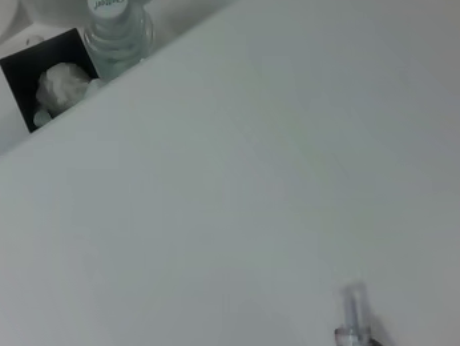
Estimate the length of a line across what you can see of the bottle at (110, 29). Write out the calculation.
True span: about 5.5 cm
Endpoints: (83, 43), (145, 12)
Span in the image = sqrt((145 - 83)^2 + (43 - 12)^2) = 69 px
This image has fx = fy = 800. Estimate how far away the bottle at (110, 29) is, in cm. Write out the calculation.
Distance from the camera = focal length * true span / span in the image = 800 * 5.5 / 69 = 63.8 cm
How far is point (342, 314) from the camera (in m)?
0.241
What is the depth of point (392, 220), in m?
0.247
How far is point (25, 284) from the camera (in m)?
0.243
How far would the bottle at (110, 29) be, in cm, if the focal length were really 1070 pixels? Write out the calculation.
Distance from the camera = focal length * true span / span in the image = 1070 * 5.5 / 69 = 85.3 cm
